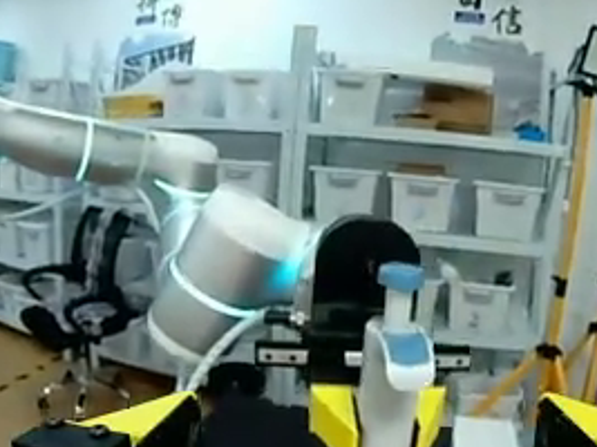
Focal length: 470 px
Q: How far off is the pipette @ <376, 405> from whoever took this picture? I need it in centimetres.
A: It's about 18.4 cm away.
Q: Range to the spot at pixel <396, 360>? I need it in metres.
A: Approximately 0.163 m.
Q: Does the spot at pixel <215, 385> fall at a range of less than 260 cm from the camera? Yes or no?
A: yes
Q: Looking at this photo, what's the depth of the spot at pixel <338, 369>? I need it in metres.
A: About 0.277 m.
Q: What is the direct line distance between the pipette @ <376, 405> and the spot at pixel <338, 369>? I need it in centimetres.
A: I get 9.4 cm.
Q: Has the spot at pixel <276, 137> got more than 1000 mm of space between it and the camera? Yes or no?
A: yes
